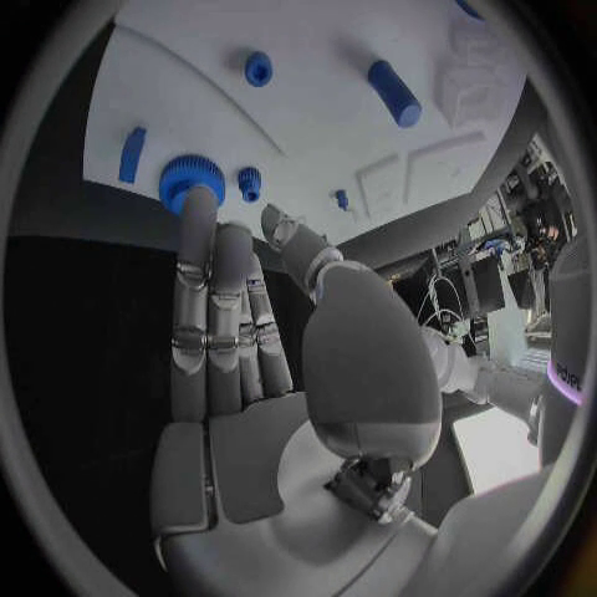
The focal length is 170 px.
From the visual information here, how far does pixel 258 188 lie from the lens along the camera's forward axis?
13.3cm

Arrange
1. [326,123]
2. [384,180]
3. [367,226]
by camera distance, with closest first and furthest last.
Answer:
1. [326,123]
2. [384,180]
3. [367,226]

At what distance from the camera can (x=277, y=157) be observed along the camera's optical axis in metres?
0.127

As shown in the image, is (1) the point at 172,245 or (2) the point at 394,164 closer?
(2) the point at 394,164

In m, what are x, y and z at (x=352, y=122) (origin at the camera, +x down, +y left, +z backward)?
(-0.115, -0.047, -0.104)

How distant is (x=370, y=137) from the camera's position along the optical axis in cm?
11.8

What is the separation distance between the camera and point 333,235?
29.6 cm

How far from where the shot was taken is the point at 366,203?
0.212m

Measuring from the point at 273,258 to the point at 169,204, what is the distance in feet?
0.755

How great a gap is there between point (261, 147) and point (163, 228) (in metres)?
0.149

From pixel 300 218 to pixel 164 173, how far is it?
167 millimetres

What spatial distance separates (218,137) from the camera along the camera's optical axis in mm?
94

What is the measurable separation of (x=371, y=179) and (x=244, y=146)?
0.457 feet

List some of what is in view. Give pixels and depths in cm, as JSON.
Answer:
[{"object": "blue gear", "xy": [188, 180], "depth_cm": 10.7}]

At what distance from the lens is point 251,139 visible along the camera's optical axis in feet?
0.347

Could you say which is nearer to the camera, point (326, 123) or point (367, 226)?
point (326, 123)

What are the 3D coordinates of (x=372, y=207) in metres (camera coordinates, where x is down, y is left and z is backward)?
(-0.107, -0.116, -0.221)

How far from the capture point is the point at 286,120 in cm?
9.7
